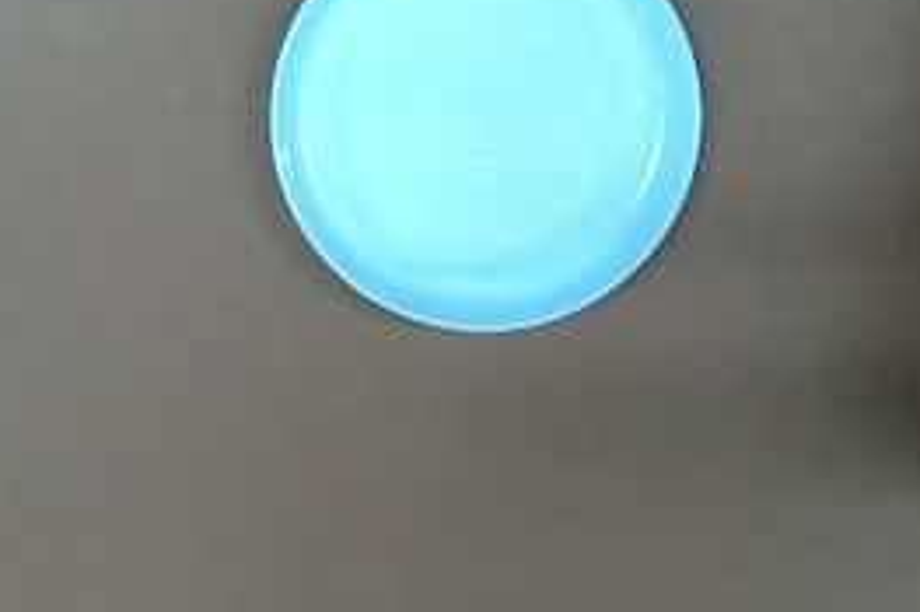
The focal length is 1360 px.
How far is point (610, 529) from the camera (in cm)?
62.1
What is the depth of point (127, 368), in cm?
61.5
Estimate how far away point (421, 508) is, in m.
0.620
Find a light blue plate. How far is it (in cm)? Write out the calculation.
Position in the image: (484, 85)
Edges: (271, 117), (701, 117)
Size in pixels = 701 − 271 = 430 px
Actual size ≈ 18.7 cm
Depth = focal length × actual size / size in pixels = 1360 × 18.7 / 430 = 59.1 cm
